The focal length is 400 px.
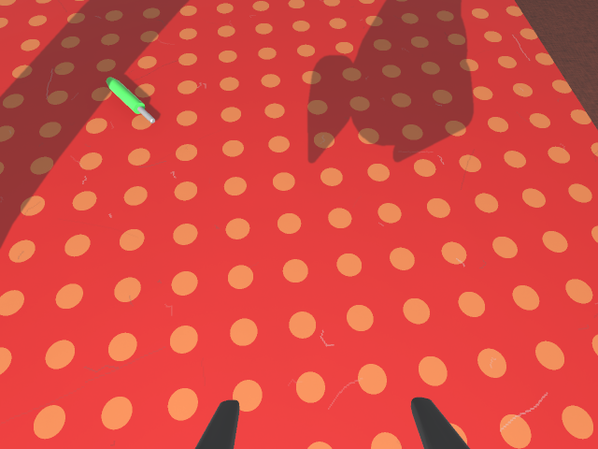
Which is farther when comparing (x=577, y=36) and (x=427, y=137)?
(x=577, y=36)

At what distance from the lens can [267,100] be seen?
313 mm

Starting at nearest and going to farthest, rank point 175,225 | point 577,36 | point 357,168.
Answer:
point 175,225 → point 357,168 → point 577,36

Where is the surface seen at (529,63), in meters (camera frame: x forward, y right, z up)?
(0.337, 0.193, 0.135)

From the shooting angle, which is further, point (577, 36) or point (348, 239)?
point (577, 36)

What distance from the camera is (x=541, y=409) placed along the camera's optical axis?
0.208 m

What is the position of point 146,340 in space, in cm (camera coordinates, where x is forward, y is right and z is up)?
(22.3, -8.4, -6.4)

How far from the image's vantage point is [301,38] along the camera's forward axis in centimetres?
35.0

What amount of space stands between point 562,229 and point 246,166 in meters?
0.213

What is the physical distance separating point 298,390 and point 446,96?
0.802ft

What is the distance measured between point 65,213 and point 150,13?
8.32 inches

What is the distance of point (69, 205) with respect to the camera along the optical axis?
0.265 metres

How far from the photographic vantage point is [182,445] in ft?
0.650

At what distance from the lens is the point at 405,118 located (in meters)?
0.306

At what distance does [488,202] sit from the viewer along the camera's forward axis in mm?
269

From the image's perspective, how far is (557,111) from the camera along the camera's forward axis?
0.310 meters

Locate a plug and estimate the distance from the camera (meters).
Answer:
(128,98), 0.300 meters

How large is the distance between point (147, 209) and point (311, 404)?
0.158 metres
